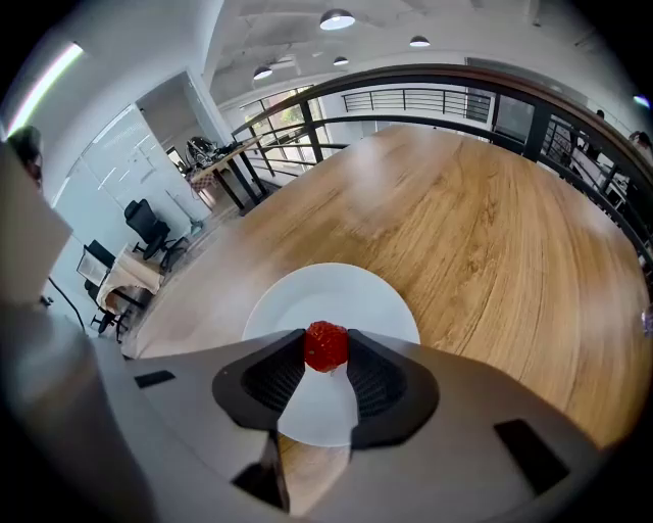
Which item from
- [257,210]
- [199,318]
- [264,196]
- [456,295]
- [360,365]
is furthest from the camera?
[264,196]

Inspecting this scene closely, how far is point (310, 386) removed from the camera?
0.103 metres

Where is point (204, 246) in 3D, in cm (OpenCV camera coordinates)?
(-154.0, -18.9, 161.2)

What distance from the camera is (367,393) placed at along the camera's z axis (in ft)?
0.220

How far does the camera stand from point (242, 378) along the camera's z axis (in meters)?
0.043

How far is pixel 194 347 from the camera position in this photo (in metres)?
0.148

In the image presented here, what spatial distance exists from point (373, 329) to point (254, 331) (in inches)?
4.43

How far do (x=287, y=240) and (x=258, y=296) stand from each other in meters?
0.083

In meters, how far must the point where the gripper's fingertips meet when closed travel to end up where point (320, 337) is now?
0.011

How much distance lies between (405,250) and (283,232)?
16.4 centimetres

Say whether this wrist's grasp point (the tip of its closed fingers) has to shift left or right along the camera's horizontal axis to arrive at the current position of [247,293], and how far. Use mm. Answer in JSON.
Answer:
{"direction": "left", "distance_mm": 91}

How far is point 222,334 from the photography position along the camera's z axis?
15.0cm

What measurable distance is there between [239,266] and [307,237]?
0.108 meters

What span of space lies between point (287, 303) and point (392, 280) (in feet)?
0.339

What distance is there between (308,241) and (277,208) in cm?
11.7

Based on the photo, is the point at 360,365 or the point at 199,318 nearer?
the point at 360,365

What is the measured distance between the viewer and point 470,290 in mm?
108

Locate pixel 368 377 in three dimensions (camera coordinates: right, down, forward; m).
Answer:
(0.021, 0.060, 0.067)

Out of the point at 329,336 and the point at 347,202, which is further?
the point at 347,202

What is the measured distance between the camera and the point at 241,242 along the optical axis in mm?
234

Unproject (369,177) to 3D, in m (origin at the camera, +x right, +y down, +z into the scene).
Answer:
(0.073, -0.148, 0.244)

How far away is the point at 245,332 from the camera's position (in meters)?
0.135

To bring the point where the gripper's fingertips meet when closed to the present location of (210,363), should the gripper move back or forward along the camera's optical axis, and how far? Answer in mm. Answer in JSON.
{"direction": "back", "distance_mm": 58}

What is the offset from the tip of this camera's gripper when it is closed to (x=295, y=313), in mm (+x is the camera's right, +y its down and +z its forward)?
(-25, -4, 35)

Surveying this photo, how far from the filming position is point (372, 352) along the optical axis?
0.066 m

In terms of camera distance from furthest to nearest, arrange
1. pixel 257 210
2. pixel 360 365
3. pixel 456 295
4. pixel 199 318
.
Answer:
pixel 257 210 > pixel 199 318 > pixel 456 295 > pixel 360 365

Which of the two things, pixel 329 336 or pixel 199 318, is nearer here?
pixel 329 336
